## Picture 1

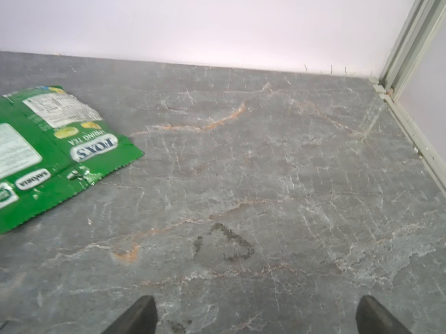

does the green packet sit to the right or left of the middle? left
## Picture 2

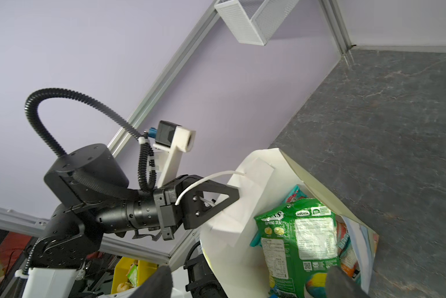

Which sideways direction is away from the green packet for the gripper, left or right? left
